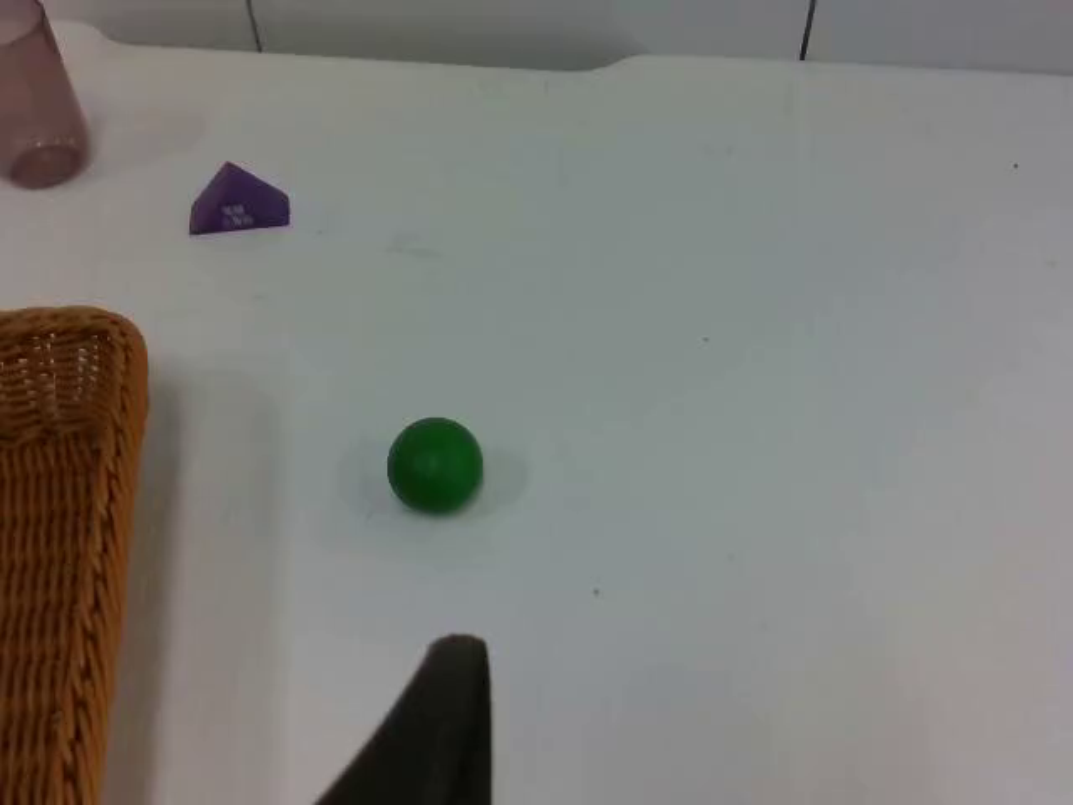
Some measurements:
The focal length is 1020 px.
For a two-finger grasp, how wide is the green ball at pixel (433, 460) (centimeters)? roughly 4.3 cm
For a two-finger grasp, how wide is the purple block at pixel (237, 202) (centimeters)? roughly 5.1 cm
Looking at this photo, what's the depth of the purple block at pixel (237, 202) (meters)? Roughly 0.617 m.
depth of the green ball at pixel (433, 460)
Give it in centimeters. The camera is 45.9 cm from the green ball at pixel (433, 460).
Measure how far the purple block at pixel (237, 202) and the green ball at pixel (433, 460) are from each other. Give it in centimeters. Roughly 25.6 cm in a straight line.
